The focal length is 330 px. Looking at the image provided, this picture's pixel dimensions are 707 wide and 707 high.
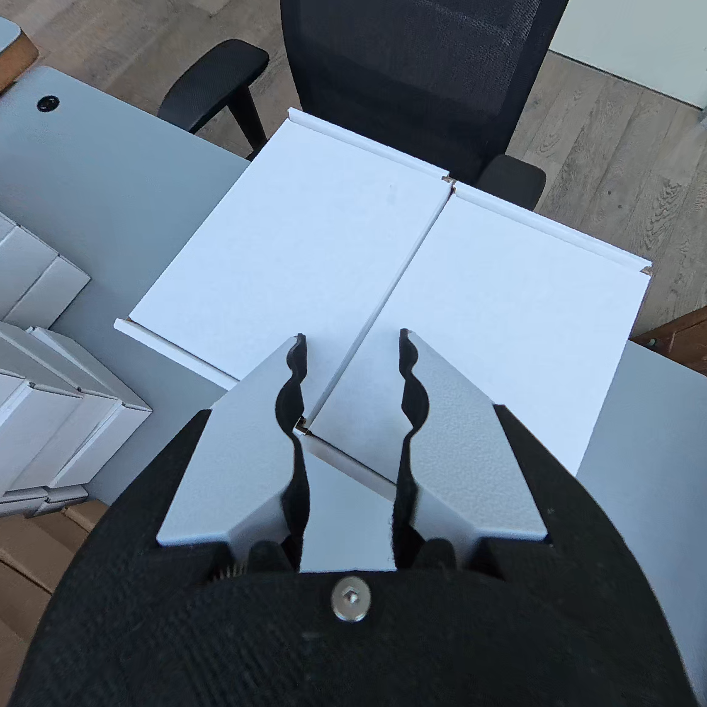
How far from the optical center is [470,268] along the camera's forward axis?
16.5cm

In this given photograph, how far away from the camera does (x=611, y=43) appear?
1.53m

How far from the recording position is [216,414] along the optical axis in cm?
9.1

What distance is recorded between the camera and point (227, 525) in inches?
2.48

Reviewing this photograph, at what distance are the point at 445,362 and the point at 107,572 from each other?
98 mm

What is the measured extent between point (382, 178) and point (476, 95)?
1.801 ft

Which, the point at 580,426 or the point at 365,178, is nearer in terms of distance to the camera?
the point at 580,426

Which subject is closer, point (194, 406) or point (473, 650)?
point (473, 650)

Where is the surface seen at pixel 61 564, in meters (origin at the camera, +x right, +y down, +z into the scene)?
(-0.245, 0.178, 0.277)

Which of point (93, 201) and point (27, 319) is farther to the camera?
point (93, 201)

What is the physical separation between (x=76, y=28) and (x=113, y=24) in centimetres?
17.5

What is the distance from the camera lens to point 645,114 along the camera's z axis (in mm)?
1529

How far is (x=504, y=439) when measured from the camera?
0.08 metres

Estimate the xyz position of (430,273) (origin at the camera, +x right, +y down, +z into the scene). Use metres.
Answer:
(0.038, -0.039, 0.166)

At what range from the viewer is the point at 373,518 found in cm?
37.4

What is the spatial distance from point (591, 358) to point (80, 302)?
0.57 m

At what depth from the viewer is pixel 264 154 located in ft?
0.63

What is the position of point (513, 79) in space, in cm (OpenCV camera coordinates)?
(25.1, -42.8, 53.8)

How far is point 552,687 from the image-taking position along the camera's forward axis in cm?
4.0

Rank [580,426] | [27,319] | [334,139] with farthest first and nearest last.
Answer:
1. [27,319]
2. [334,139]
3. [580,426]

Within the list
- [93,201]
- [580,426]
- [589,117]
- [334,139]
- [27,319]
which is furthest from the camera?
[589,117]

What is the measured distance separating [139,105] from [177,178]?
1.51 meters

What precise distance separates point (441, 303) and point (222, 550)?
0.13 meters
